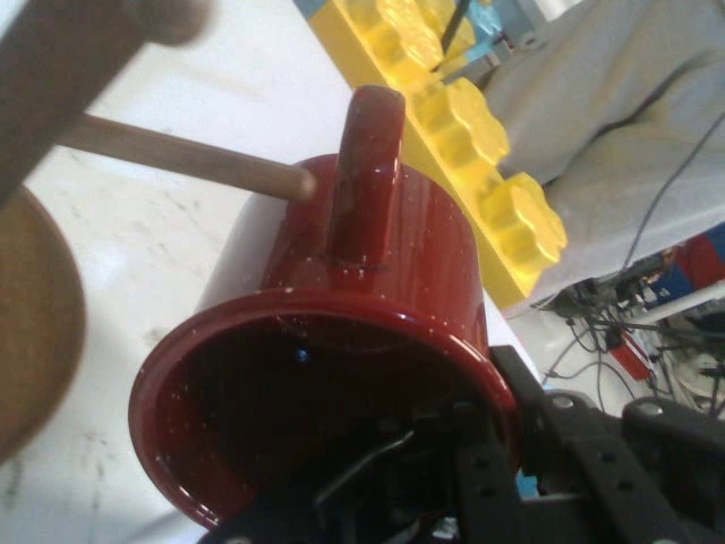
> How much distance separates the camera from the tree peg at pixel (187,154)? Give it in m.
The tree peg at pixel (187,154) sits 0.18 m from the camera.
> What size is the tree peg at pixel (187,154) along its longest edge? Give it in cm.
The estimate for the length of the tree peg at pixel (187,154) is 6 cm.
